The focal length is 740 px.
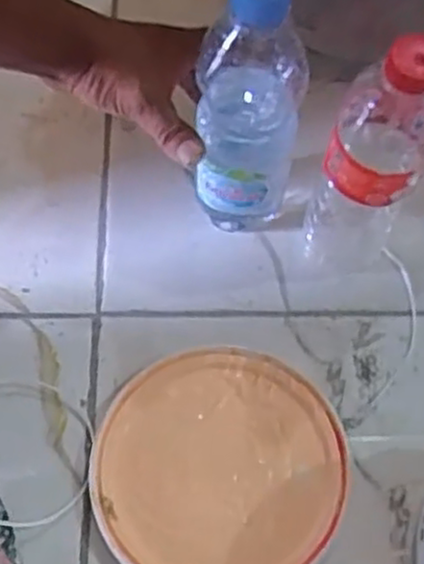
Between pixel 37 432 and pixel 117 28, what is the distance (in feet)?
0.943

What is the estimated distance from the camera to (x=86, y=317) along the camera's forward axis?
22.63 inches

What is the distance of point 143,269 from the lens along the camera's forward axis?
0.589 metres

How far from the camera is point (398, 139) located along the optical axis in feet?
1.481

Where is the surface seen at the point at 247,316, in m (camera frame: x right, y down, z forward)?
(0.028, 0.027, 0.577)

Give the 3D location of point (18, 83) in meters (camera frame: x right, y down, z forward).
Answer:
(-0.166, -0.171, 0.650)

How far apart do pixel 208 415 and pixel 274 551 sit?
0.105 metres

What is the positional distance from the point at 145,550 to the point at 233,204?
9.85 inches

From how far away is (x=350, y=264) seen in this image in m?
0.588

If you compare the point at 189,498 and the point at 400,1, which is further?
the point at 400,1

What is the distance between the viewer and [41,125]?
636mm

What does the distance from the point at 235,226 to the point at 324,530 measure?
0.242m

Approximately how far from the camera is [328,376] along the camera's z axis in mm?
558

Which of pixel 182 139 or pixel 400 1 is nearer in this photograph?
pixel 182 139

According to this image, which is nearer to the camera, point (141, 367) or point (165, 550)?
point (165, 550)

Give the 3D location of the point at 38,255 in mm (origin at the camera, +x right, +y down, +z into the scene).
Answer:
(-137, -21, 592)

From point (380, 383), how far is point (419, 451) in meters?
0.057

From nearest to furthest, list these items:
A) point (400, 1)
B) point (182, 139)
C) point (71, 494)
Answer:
1. point (182, 139)
2. point (71, 494)
3. point (400, 1)

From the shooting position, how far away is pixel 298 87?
0.464 meters

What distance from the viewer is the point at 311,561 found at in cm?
49.6

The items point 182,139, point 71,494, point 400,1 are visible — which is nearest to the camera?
point 182,139

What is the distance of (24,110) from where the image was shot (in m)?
0.642

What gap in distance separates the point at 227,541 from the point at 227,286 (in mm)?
192
